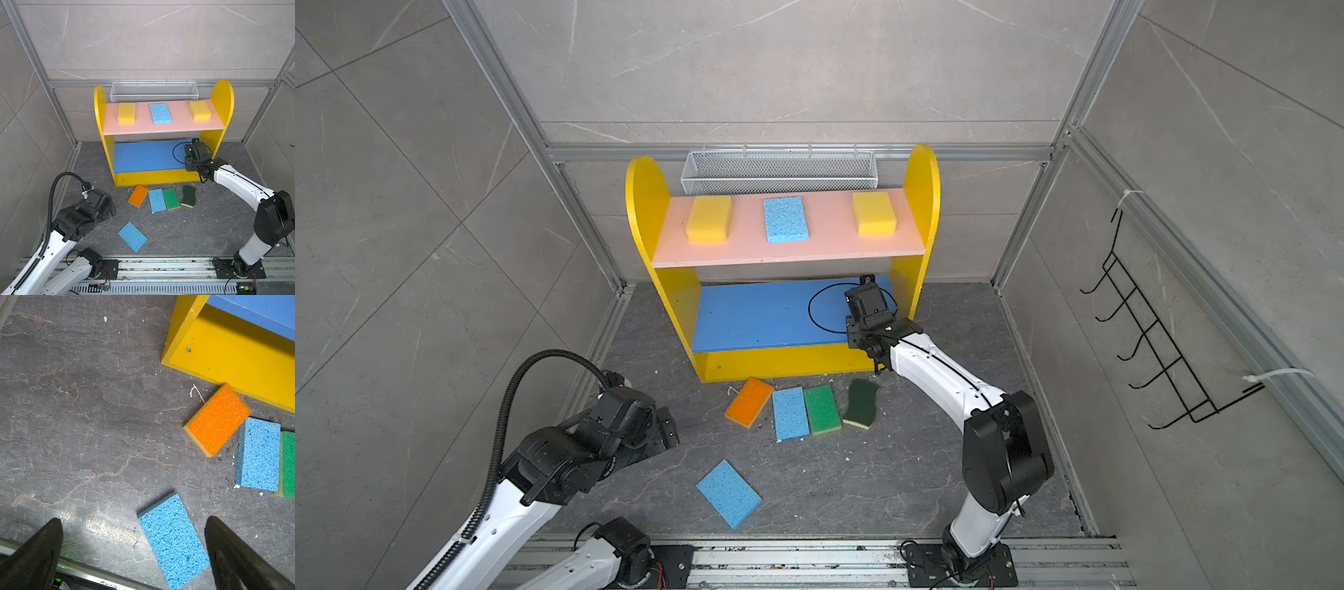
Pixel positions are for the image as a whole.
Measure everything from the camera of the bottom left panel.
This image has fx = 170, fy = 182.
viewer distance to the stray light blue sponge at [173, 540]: 26.4 cm.
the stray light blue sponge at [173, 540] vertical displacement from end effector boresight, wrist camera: 17.2 cm down.
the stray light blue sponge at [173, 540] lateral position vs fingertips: 6.4 cm right.
